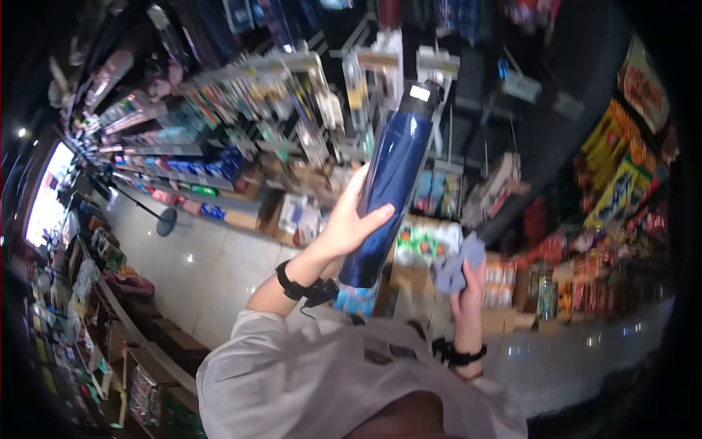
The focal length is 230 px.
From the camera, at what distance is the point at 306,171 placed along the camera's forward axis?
1.02 metres

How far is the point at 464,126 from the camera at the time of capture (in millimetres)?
771

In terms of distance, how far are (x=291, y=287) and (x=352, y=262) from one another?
0.11 meters

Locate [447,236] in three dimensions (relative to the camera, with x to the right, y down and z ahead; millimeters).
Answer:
(197, 47, 387)

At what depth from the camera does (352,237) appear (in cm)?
29.1

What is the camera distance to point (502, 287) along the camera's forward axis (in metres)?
1.05

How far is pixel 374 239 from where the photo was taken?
30.8 cm

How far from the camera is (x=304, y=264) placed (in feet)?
1.06

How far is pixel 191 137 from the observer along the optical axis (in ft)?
2.41

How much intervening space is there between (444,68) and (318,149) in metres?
0.55

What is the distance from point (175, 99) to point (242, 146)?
398mm

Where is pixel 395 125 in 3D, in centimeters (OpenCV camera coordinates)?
(6.1, -9.9, 24.1)

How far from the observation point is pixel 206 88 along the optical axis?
0.57 m

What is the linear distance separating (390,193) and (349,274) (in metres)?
0.15

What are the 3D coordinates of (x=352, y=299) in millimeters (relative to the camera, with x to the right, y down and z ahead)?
(65, 543, 1322)

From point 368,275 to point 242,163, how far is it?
951mm

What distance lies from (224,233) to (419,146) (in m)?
1.78

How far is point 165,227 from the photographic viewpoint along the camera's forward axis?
75.79 inches
